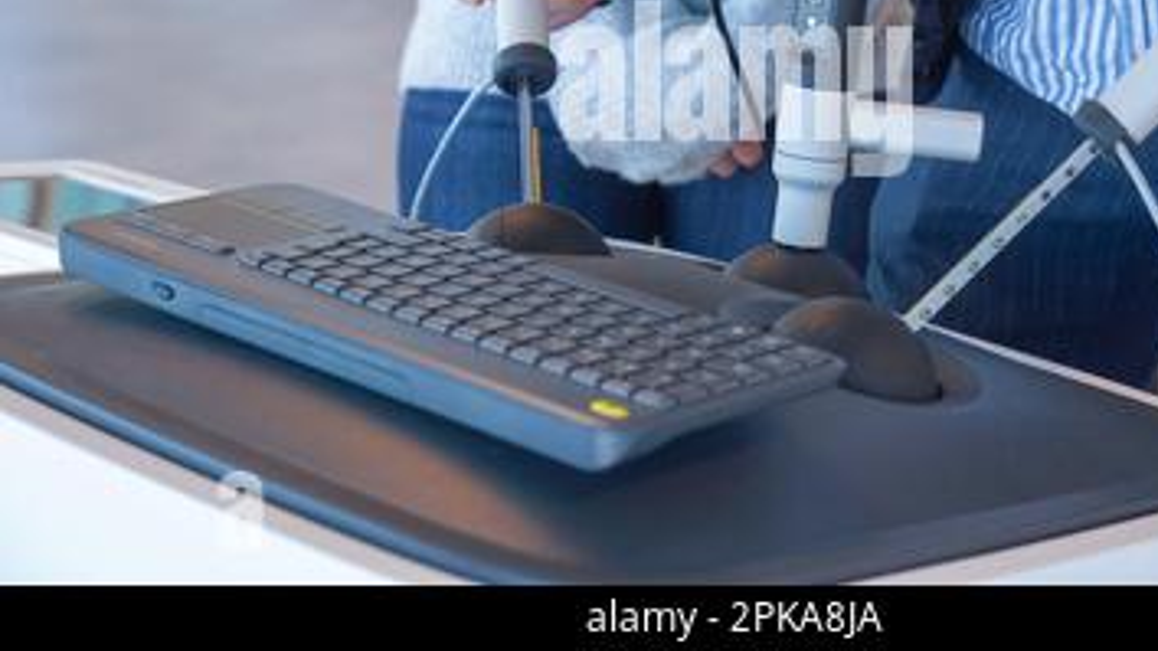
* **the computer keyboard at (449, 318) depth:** 1.535 m
